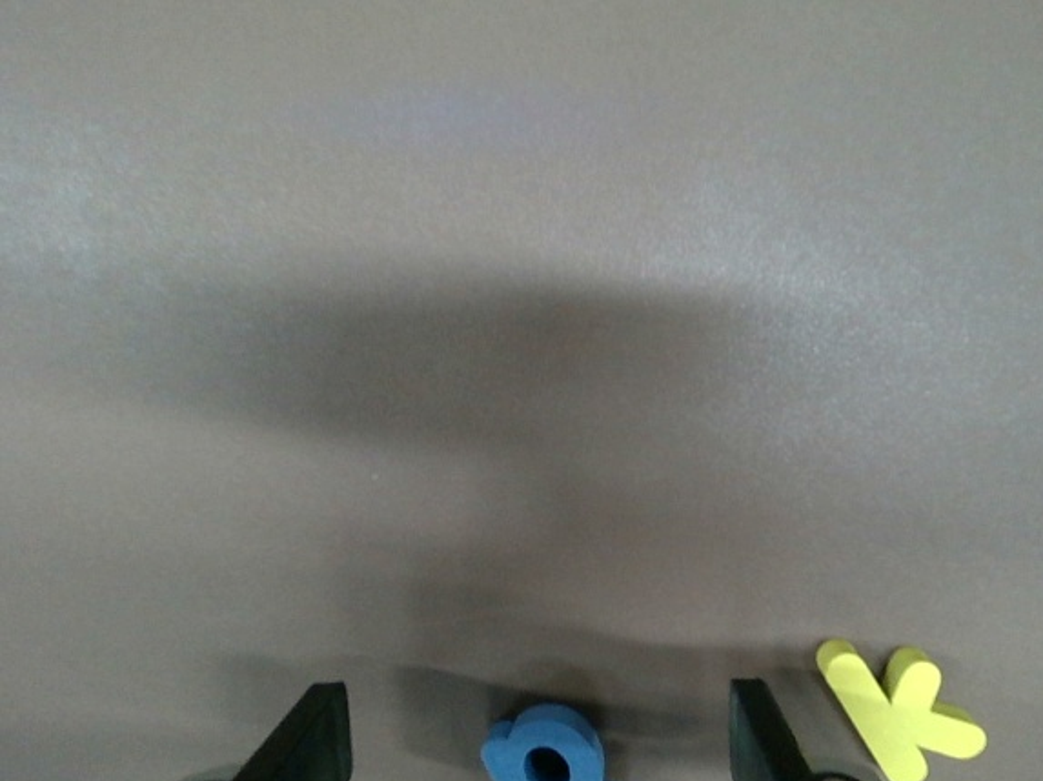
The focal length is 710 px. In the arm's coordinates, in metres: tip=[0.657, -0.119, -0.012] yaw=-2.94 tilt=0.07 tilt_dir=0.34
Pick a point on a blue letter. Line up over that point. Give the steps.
Blue letter: at (556, 778)
Spot straight below the gripper: (539, 696)
Gap right in the image ~ 0.005 m
Gap up in the image ~ -0.014 m
Image right, in the arm's axes = (cos(yaw), sin(yaw)) = (cos(-2.94), sin(-2.94)) = (-0.980, -0.200)
Image up, in the arm's axes = (-sin(yaw), cos(yaw)) = (0.200, -0.980)
Move = gap right * image right + gap up * image up = 0.005 * (-0.980, -0.200) + (-0.014) * (0.200, -0.980) = (-0.008, 0.013) m
New position = tip + move = (0.657, -0.119) + (-0.008, 0.013) = (0.649, -0.106) m
Distance to move = sqrt((-0.008)**2 + 0.013**2) = 0.015 m
Lined up to begin with (within 0.02 m)? 0.015 < 0.02, so yes
